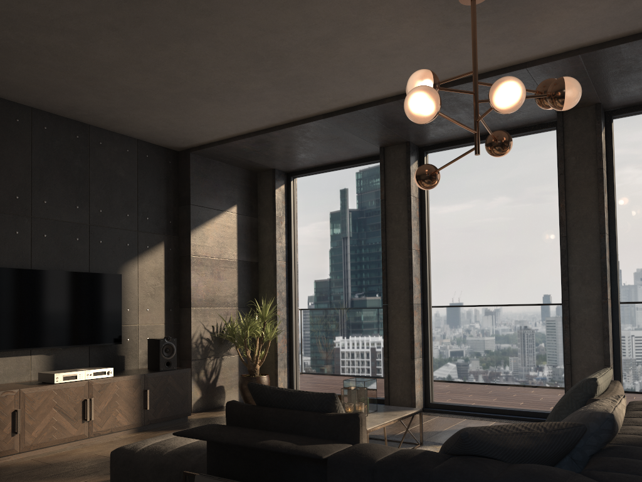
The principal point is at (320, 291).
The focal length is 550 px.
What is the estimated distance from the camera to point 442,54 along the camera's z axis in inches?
165

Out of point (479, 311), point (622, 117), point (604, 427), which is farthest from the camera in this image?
point (479, 311)

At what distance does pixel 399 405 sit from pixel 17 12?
492cm

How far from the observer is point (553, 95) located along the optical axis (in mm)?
3201

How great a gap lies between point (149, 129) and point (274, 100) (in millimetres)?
1552

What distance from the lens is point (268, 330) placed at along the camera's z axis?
6642mm

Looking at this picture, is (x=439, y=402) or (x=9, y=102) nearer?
(x=9, y=102)

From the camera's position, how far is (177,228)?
6.50 metres

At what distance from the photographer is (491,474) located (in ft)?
5.96

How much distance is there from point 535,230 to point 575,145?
0.90 meters

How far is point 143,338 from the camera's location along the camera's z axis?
604 cm

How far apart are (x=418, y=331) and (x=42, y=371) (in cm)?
381

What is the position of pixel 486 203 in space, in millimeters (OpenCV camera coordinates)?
(1784, -947, 5956)

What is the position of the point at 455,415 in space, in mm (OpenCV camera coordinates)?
(1441, 1320, 5932)

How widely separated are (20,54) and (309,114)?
8.16 feet

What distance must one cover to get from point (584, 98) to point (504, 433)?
409 centimetres

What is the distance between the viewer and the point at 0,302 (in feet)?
15.5

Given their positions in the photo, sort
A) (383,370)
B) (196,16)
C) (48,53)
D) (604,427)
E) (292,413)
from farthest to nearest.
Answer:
(383,370)
(48,53)
(196,16)
(292,413)
(604,427)

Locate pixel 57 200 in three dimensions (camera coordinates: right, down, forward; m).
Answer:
(-2.51, -0.87, 5.28)

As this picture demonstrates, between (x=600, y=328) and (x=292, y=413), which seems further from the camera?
(x=600, y=328)

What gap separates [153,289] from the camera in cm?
618

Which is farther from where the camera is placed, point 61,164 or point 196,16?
point 61,164

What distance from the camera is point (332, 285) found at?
23.1 feet
